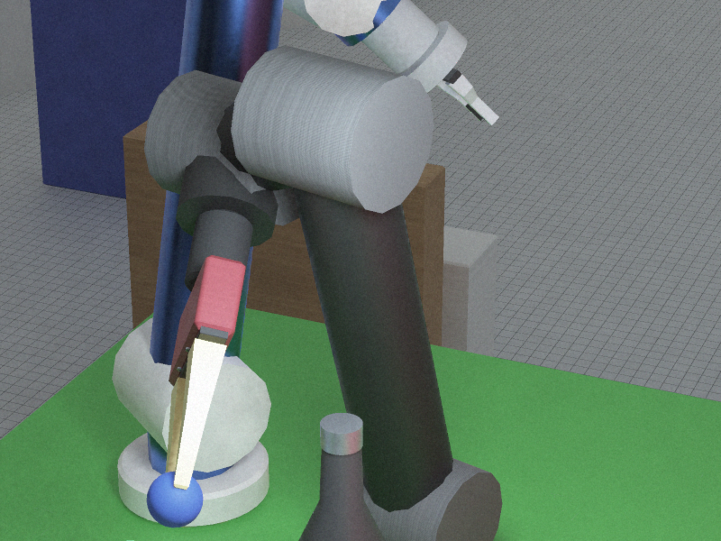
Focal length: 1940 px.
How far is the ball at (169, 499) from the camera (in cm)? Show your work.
Physical size ≈ 3.8 cm
Opposite edges: (147, 499), (202, 499)
Size in the image = 202 − 147 = 55 px
Distance = focal length × physical size ÷ size in the image = 1940 × 3.8 ÷ 55 = 134.0 cm
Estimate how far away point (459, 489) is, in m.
1.583
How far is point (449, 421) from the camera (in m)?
1.968
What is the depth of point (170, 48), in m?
3.839
